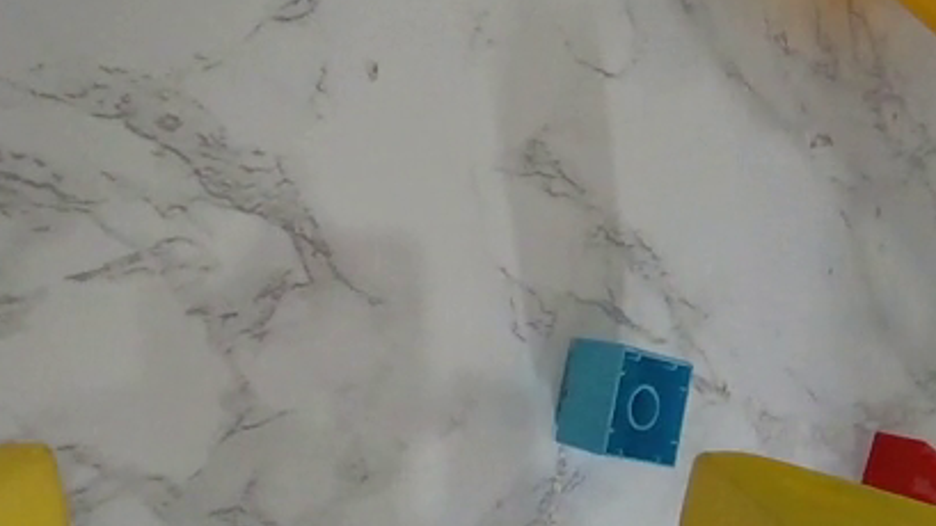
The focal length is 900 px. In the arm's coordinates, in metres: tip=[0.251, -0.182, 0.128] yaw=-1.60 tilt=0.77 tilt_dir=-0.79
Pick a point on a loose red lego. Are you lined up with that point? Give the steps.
Loose red lego: at (918, 469)
Where the gripper would land if it went straight down: (71, 355)
Error right in the picture: about 0.318 m
Error up in the picture: about -0.063 m
Picture right, in the arm's axes = (cos(yaw), sin(yaw)) = (cos(-1.60), sin(-1.60)) = (-0.029, -1.000)
Picture up, in the arm's axes = (-sin(yaw), cos(yaw)) = (1.000, -0.029)
Move = error right * picture right + error up * picture up = 0.318 * (-0.029, -1.000) + (-0.063) * (1.000, -0.029) = (-0.072, -0.316) m
Goal = tip + move = (0.251, -0.182) + (-0.072, -0.316) = (0.179, -0.498) m
Length of the move = sqrt((-0.072)^2 + (-0.316)^2) = 0.324 m
Lined up (within 0.02 m)? 0.324 >= 0.02, so no
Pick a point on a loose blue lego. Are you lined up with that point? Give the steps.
Loose blue lego: at (623, 403)
Where the gripper would land if it went straight down: (71, 355)
Error right in the picture: about 0.149 m
Error up in the picture: about -0.021 m
Picture right, in the arm's axes = (cos(yaw), sin(yaw)) = (cos(-1.60), sin(-1.60)) = (-0.029, -1.000)
Picture up, in the arm's axes = (-sin(yaw), cos(yaw)) = (1.000, -0.029)
Move = error right * picture right + error up * picture up = 0.149 * (-0.029, -1.000) + (-0.021) * (1.000, -0.029) = (-0.025, -0.148) m
Goal = tip + move = (0.251, -0.182) + (-0.025, -0.148) = (0.226, -0.330) m
Length of the move = sqrt((-0.025)^2 + (-0.148)^2) = 0.150 m
Lined up (within 0.02 m)? 0.150 >= 0.02, so no
